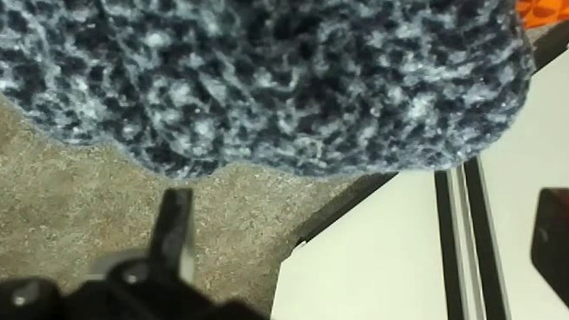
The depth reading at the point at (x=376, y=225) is 121.4 cm.
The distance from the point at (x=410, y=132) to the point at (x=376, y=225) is 99.5 cm.
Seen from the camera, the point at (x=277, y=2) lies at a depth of 17.7 cm.
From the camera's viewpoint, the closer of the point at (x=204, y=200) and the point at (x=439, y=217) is the point at (x=439, y=217).
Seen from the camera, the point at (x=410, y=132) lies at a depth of 23.5 cm.
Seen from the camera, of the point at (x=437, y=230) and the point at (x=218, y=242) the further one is the point at (x=218, y=242).
